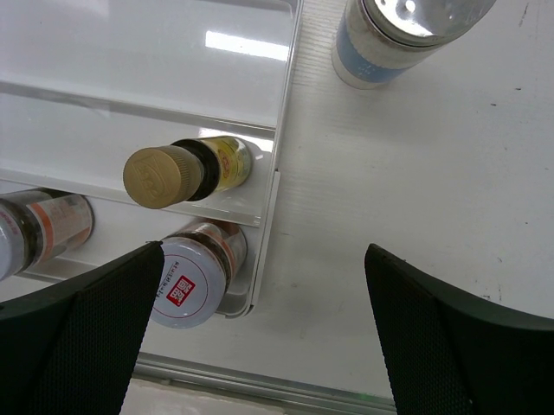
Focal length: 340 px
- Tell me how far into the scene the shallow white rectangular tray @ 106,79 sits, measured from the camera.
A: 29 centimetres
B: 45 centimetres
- A
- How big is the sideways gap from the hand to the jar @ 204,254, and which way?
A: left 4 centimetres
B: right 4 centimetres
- A
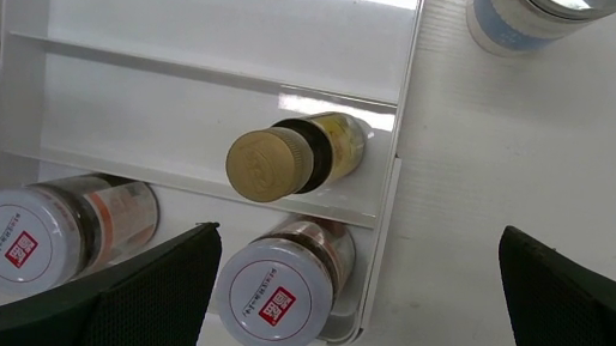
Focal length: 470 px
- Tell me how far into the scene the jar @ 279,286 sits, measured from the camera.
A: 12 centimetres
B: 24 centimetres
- B
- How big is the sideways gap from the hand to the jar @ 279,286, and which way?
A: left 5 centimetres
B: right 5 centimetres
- A
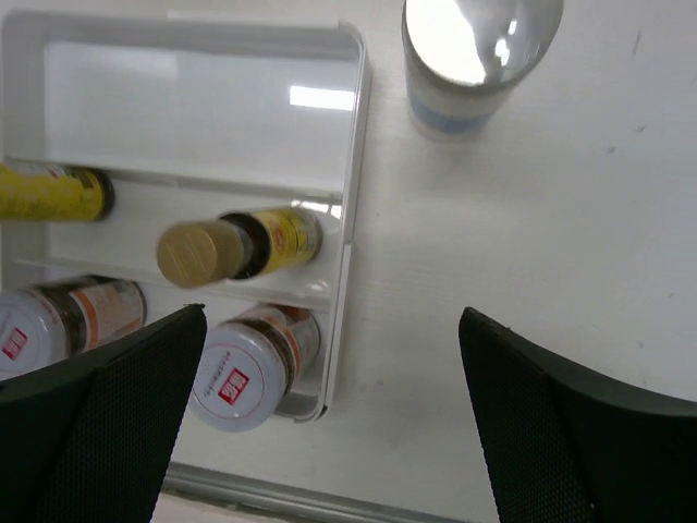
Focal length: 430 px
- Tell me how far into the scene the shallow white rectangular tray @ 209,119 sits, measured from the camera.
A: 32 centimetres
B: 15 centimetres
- A
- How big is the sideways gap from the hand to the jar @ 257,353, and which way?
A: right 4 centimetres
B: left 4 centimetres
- B
